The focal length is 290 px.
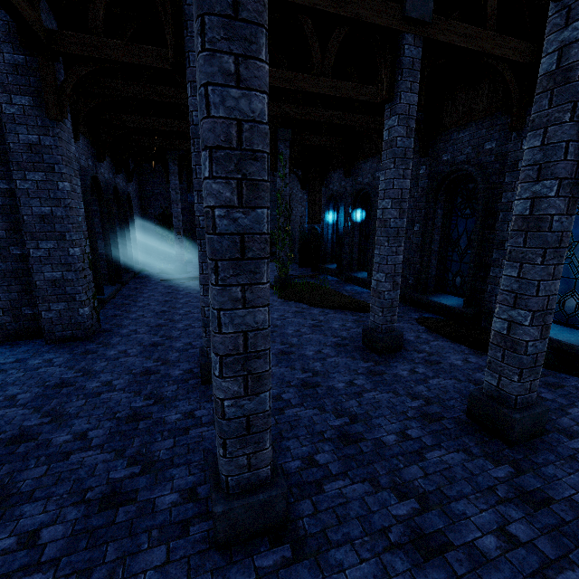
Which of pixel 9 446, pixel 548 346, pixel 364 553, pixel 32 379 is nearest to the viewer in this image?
pixel 364 553

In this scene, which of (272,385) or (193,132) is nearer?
(193,132)

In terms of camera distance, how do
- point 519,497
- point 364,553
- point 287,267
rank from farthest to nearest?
point 287,267 > point 519,497 > point 364,553

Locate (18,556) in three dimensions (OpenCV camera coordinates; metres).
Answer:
(-2.53, 2.50, 2.71)

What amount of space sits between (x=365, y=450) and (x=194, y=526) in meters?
2.27

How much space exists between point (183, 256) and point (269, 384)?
16954mm

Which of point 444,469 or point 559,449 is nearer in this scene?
point 444,469

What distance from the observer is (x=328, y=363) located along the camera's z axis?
6492 mm

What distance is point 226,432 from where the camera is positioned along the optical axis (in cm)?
262

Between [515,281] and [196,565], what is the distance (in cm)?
487

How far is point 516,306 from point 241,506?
4136 millimetres

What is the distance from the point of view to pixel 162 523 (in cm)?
301

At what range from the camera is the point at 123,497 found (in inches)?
130

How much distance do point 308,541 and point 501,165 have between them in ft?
30.0

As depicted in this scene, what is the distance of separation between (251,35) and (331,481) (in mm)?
4426

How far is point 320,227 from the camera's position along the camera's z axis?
18.4 m

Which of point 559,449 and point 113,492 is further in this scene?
point 559,449

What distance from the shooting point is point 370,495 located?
334cm

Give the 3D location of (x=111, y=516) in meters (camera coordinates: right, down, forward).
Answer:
(-1.89, 2.41, 3.08)

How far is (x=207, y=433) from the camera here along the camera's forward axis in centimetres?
430

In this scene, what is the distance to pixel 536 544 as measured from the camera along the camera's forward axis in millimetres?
2834

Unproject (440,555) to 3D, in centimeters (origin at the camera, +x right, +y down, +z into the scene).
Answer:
(142, 251, 274)

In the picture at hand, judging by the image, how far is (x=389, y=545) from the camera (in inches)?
111
